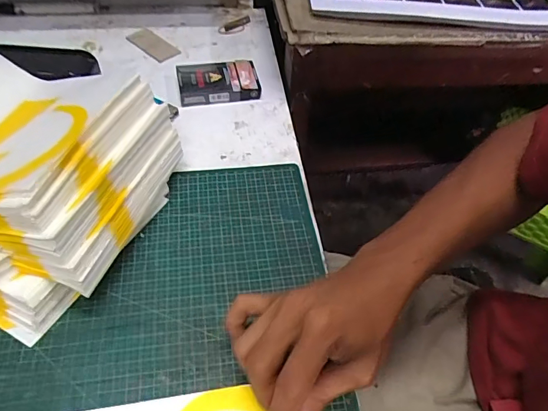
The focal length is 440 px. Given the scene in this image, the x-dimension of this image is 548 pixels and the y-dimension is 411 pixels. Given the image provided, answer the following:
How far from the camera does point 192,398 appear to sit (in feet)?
1.040

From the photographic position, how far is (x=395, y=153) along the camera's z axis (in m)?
1.091

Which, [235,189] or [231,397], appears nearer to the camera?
[231,397]

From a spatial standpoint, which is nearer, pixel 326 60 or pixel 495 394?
pixel 495 394

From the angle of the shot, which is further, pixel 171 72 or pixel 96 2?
pixel 96 2

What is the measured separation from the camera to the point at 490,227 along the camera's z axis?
0.362 m

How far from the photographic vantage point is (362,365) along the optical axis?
0.292m

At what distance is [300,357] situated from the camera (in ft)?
0.879

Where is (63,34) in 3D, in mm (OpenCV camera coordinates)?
(-319, -259, 661)

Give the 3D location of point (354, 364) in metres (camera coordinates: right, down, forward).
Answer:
(0.054, 0.106, 0.292)

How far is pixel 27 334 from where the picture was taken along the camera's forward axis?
1.125 feet

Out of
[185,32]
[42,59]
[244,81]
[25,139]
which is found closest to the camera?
[25,139]

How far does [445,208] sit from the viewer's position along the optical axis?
348 mm

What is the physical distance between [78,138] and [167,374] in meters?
0.195

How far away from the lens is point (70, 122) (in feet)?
1.181

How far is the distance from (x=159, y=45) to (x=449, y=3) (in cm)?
39.7

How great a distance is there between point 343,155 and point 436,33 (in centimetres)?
53.0

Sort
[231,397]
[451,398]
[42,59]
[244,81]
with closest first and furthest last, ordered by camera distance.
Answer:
[231,397], [451,398], [42,59], [244,81]

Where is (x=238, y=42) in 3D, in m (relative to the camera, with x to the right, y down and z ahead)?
(-0.053, -0.246, 0.660)

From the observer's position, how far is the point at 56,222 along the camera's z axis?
31.4 centimetres

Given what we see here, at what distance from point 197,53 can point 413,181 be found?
1049 mm

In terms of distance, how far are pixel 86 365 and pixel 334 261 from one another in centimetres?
31.2

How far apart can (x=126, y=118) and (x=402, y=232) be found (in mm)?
252
